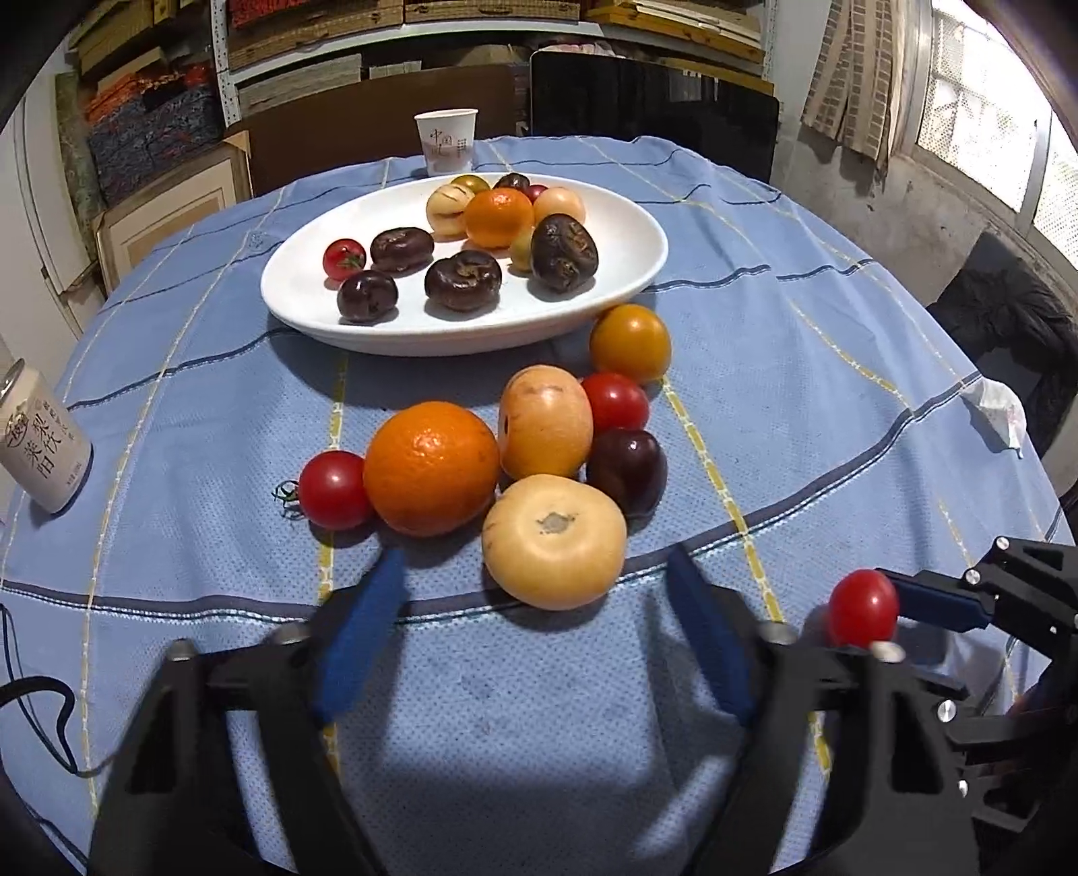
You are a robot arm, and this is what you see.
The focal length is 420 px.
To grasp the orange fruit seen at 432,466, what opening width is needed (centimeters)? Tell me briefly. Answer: Probably around 4.3 cm.
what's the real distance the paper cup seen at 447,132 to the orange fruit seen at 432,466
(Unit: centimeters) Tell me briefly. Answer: Roughly 42.7 cm.
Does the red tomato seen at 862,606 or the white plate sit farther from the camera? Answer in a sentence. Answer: The white plate sits farther back.
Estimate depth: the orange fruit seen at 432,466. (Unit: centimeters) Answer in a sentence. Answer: Its depth is about 11.8 cm.
